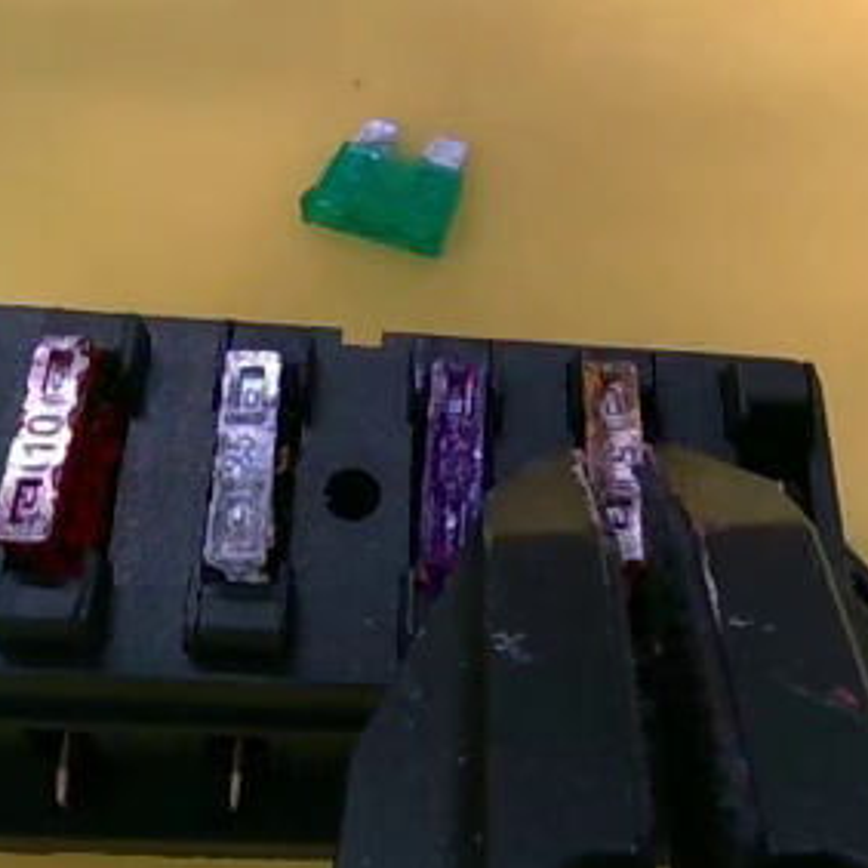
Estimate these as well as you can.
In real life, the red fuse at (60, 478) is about 0.8 inches long.
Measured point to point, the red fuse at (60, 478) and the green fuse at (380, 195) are 2.4 inches apart.
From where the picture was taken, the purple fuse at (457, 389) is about 4.6 inches away.
